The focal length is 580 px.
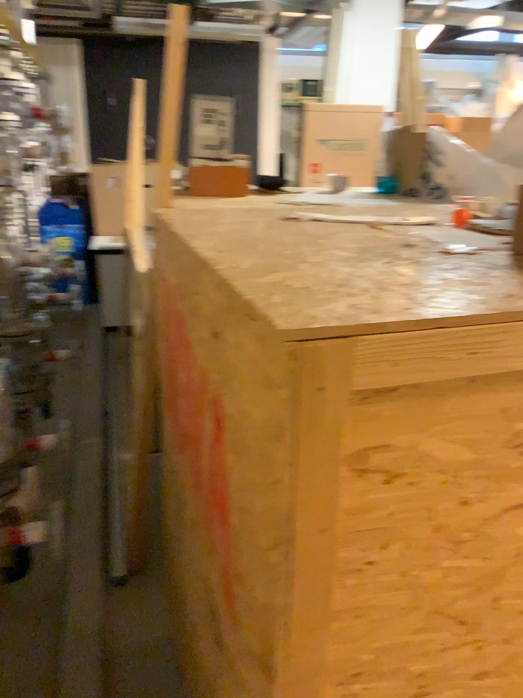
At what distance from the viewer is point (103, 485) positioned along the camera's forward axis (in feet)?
8.65

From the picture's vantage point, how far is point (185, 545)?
1357 mm

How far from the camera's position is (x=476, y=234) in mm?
1218

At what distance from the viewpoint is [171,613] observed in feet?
5.54

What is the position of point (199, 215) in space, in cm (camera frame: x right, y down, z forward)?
(-15, -31, 141)

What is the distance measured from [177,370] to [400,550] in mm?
646

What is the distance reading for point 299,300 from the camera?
720 millimetres

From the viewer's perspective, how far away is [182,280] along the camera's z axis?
111 cm

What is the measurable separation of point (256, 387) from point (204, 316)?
275 mm

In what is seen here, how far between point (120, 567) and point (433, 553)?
1.73 meters

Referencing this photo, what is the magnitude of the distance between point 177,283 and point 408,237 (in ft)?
1.57

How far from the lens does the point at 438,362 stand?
67 cm

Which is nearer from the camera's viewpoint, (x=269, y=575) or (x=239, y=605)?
(x=269, y=575)

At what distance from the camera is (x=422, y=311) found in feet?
2.22

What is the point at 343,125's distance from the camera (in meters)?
4.38

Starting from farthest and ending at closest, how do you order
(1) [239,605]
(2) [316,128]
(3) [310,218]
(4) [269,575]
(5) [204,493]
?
(2) [316,128]
(3) [310,218]
(5) [204,493]
(1) [239,605]
(4) [269,575]

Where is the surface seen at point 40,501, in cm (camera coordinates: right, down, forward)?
(-83, 60, 219)

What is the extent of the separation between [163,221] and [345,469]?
2.75 ft

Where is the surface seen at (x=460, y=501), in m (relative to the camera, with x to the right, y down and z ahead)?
(0.27, 0.22, 0.78)

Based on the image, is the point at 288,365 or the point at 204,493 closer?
the point at 288,365

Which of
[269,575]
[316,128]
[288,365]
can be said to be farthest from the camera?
[316,128]

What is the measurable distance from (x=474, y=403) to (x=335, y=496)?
210mm

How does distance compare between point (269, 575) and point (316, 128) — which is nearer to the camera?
point (269, 575)
